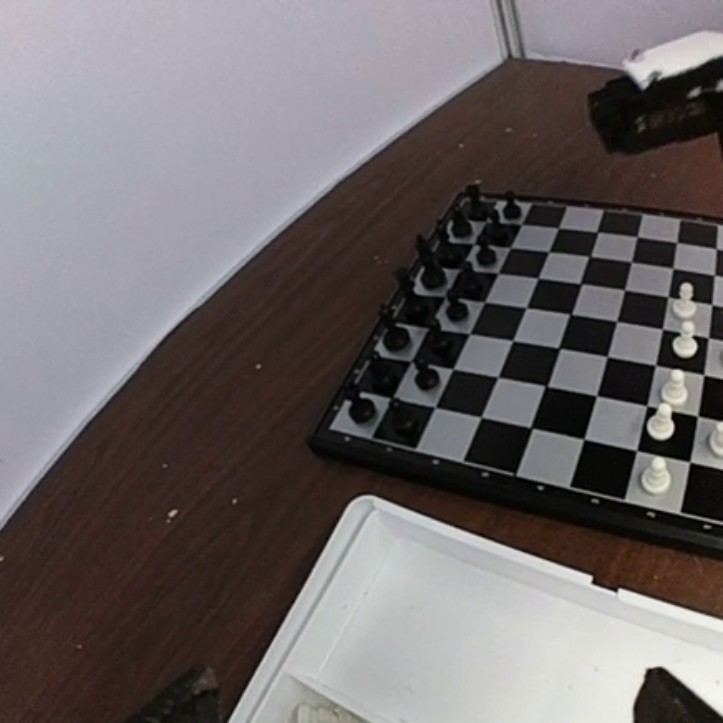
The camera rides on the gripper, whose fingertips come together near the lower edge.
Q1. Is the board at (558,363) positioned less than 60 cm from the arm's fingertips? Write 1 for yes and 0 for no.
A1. 1

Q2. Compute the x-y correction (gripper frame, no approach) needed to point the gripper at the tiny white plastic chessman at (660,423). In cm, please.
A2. 13.2 to the right, then 4.1 down

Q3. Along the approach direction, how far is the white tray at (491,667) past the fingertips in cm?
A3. 12.7

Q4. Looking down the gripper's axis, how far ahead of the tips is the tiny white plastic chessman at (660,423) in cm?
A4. 20.9

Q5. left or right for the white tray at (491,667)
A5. right

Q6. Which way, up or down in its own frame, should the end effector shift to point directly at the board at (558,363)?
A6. down

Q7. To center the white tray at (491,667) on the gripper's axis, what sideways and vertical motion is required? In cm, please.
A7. 3.2 to the right, then 14.1 down

